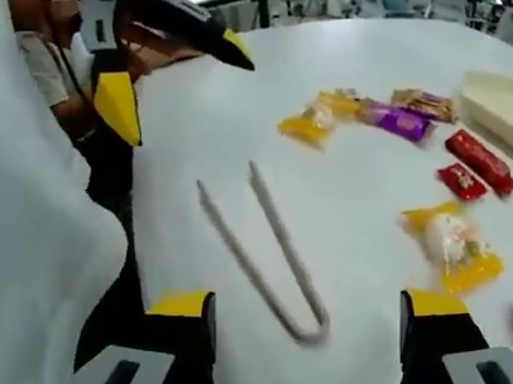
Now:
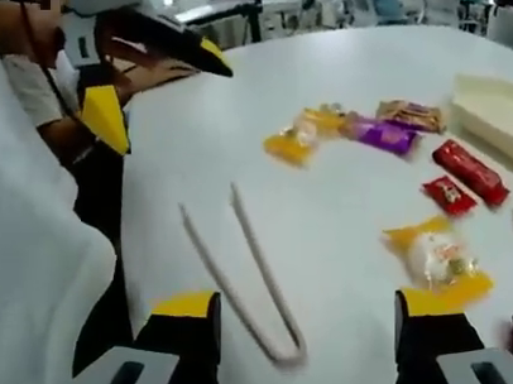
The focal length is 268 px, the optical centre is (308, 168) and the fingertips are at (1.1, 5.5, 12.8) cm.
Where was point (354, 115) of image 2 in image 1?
[369, 101]
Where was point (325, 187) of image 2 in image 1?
[343, 168]
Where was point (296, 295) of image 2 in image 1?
[318, 274]
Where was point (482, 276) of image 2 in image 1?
[494, 258]
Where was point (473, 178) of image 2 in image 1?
[483, 167]
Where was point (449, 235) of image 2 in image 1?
[462, 219]
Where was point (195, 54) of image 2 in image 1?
[216, 45]
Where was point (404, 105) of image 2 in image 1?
[418, 94]
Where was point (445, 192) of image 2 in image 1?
[459, 178]
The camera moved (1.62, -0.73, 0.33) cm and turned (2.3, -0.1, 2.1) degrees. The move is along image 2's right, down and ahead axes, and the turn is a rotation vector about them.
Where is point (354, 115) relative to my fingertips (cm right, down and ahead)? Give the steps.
In image 1: (369, 101)
Lens distortion: too large to triangulate
Depth by eye ≈ 28.4 cm
Right of the camera ≈ 5.0 cm
Down from the camera ≈ -5.8 cm
Offset = (right, down, depth) − fingertips = (5.0, -5.8, 28.4) − (1.1, 5.5, 12.8) = (3.9, -11.3, 15.6) cm
Between the fingers? no
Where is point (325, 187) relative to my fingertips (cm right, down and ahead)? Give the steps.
In image 1: (343, 168)
Lens distortion: small
Without the rotation = (343, 168) rotated by (-2.3, 0.1, -2.1) degrees = (344, 177)
Shift in x = 344 − 325 = 19 px
Pixels from centre = 344 − 308 = 36 px
Depth = (focal length × move right − pixels from centre × move ahead) / shift = (268 × 1.62 − 36 × 0.33) / 19 = (434.16 − 11.88) / 19 = 422.28 / 19 = 22.2 cm
Right of the camera = (x − centre x) × depth / focal length = (325 − 308) × 22.2 / 268 = 1.4 cm
Down from the camera = (y − centre y) × depth / focal length = (187 − 168) × 22.2 / 268 = 1.6 cm
Offset = (right, down, depth) − fingertips = (1.4, 1.6, 22.2) − (1.1, 5.5, 12.8) = (0.3, -3.9, 9.4) cm
Between the fingers? no
